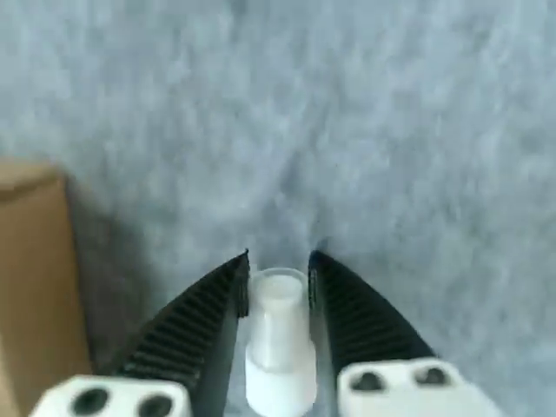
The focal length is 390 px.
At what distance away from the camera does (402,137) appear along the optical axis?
104 millimetres

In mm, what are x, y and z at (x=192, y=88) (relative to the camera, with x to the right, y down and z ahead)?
(-23, -32, 104)

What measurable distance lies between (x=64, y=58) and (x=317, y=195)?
0.254 feet

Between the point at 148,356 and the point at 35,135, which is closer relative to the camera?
the point at 148,356

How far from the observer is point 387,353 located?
0.282 feet

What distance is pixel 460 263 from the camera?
0.12 metres

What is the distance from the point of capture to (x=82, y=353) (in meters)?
0.13

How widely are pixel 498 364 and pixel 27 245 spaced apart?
14.6cm

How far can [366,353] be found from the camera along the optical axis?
0.281 ft

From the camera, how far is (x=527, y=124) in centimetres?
10.1

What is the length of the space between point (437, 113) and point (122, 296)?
0.11m

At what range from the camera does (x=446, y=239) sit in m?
0.11

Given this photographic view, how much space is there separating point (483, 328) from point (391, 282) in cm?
3.4

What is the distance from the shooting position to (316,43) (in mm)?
97

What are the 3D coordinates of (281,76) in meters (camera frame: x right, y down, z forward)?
(0.001, -0.034, 0.100)

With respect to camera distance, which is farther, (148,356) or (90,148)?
(90,148)

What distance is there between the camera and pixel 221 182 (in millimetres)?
113

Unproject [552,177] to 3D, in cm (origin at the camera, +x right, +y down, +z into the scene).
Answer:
(7.4, -0.8, 10.5)

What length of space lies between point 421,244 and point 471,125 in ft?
0.12

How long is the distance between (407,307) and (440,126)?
0.06 metres
